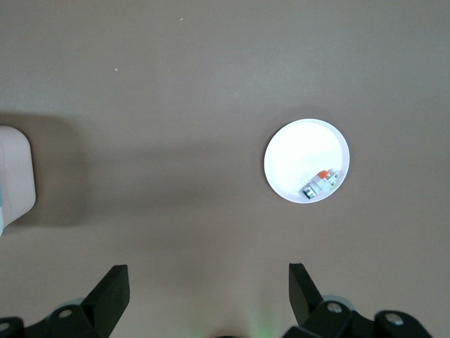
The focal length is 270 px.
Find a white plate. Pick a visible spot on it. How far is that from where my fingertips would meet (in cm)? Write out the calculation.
Where the fingertips would meet: pixel (208, 269), depth ≈ 16.4 cm
White plate: pixel (308, 146), depth ≈ 59.1 cm
Ahead = object depth - fingertip depth = 59.1 - 16.4 = 42.7 cm
Right of the fingertips ≈ 18.8 cm
Down from the fingertips ≈ -11.2 cm
Straight-line distance = sqrt(ahead^2 + right^2 + down^2) = sqrt(42.7^2 + 18.8^2 + (-11.2)^2) = 48.0 cm
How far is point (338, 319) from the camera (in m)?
0.097
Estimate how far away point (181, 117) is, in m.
0.580
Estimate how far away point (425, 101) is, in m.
0.577
